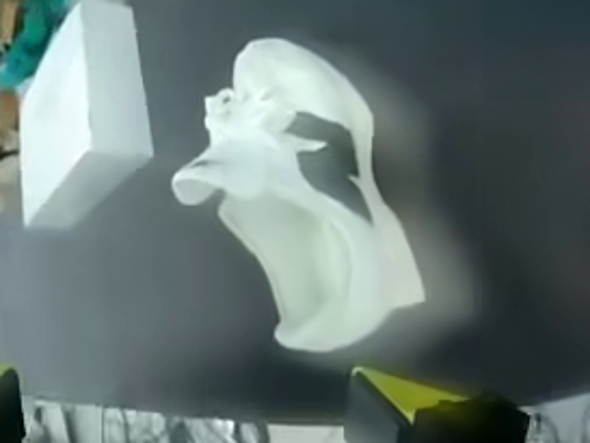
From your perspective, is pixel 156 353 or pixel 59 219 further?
pixel 59 219

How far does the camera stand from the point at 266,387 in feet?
1.566

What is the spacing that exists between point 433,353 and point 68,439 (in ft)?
11.222

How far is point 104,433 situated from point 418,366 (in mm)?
2548

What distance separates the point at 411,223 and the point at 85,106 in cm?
46.8

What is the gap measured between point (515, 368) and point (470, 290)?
7.1 centimetres

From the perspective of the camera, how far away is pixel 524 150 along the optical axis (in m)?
0.299

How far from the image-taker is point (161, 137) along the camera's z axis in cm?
61.6

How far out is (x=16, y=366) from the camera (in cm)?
128.2

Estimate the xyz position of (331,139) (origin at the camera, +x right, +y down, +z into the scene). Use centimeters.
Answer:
(3.0, -6.4, 35.7)

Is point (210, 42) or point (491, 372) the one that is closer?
point (491, 372)

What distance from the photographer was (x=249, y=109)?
37.2 centimetres

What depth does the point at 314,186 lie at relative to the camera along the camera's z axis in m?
0.326

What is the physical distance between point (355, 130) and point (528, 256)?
17.1 centimetres

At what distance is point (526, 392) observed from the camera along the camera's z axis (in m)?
0.294

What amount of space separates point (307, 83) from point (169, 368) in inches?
17.44

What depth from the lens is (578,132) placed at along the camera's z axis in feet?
0.884

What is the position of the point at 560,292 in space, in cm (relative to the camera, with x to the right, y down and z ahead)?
(19.1, 4.9, 28.1)

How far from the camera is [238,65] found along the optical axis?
1.390ft

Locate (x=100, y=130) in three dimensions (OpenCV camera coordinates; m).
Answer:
(-0.263, -0.126, 0.575)

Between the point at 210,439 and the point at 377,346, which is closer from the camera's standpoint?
the point at 377,346

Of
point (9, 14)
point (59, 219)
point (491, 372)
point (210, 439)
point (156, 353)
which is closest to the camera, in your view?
point (491, 372)

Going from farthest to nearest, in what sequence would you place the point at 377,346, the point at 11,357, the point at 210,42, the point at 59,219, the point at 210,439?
the point at 210,439, the point at 11,357, the point at 59,219, the point at 210,42, the point at 377,346
